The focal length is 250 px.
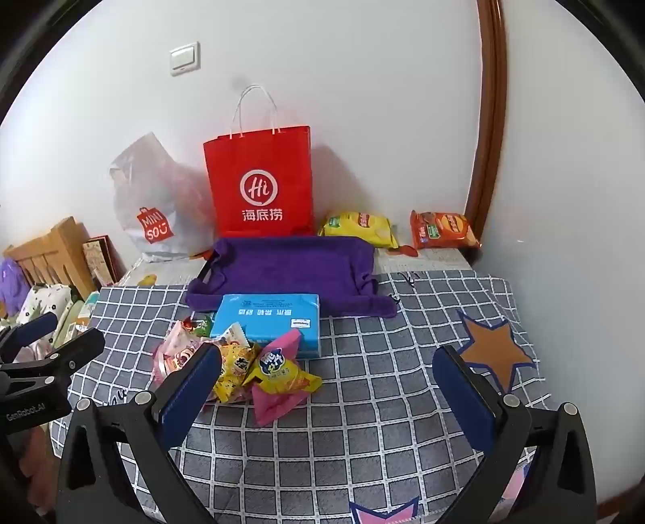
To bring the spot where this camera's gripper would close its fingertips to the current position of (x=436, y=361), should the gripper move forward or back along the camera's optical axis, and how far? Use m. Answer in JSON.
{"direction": "back", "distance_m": 0.026}

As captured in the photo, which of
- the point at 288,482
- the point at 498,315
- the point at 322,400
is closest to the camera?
the point at 288,482

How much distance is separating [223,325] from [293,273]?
0.205 meters

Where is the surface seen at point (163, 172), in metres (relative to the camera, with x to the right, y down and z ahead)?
(-0.356, -0.222, 0.419)

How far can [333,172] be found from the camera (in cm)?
58.7

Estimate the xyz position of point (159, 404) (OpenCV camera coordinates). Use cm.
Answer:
(-5.6, 4.3, 6.0)

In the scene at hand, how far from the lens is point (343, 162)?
0.571m

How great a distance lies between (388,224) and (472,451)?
0.532m

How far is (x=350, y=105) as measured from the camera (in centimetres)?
47.8

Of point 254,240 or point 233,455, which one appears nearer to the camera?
point 233,455

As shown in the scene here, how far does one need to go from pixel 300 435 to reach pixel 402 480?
0.138 m

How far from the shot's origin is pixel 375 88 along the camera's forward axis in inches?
17.72

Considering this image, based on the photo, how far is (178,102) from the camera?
426mm

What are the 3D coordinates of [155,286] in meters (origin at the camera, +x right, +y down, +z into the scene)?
(-0.375, 0.025, 0.449)

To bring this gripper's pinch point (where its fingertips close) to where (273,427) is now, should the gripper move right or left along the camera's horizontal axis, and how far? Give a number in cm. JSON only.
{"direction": "left", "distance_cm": 6.7}

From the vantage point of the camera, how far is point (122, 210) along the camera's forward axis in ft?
1.450

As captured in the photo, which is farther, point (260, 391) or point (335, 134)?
point (335, 134)

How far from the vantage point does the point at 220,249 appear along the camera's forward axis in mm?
524

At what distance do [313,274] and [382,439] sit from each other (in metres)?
0.336

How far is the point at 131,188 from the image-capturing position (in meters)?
0.388

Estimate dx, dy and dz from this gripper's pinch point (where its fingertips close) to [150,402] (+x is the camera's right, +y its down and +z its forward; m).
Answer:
(-0.060, 0.006, -0.070)

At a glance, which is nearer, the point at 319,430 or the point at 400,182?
the point at 319,430

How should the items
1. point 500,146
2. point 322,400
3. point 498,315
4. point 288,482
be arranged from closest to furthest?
point 288,482 < point 322,400 < point 498,315 < point 500,146

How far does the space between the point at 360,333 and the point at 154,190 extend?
1.671 feet

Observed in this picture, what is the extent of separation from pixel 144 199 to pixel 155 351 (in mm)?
331

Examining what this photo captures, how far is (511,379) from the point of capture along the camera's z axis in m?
0.286

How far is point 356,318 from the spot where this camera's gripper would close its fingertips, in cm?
29.3
